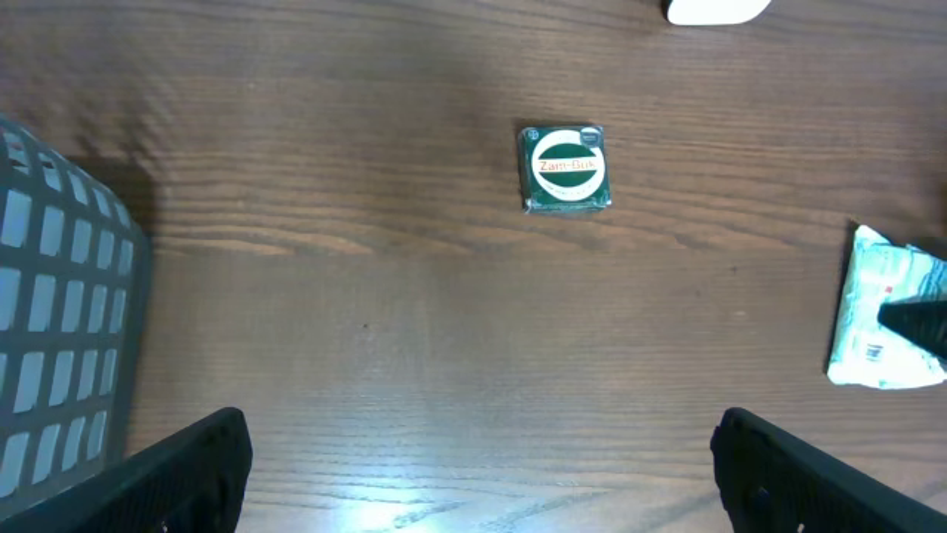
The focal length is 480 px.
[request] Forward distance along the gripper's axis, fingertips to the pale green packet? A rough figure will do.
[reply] About 269 millimeters
